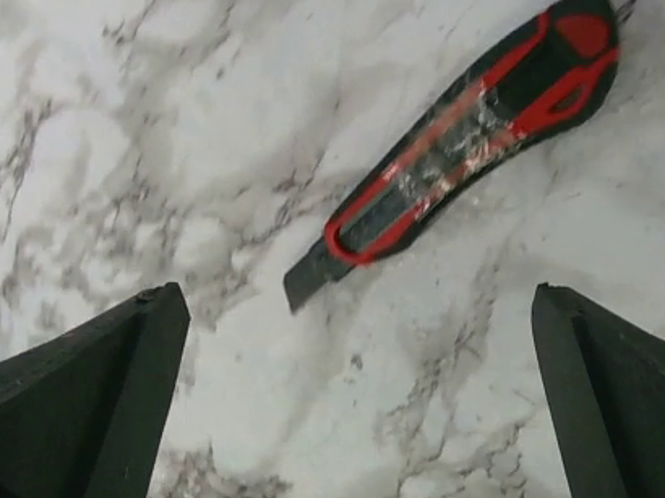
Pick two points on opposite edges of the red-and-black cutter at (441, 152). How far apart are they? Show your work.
Physical span ≈ 14.1 cm
Edge pixels: (323, 236), (617, 28)
Apparent span = sqrt((617 - 323)^2 + (236 - 28)^2) = 360 px
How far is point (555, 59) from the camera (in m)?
0.212
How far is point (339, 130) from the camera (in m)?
0.276
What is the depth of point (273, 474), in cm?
36.6
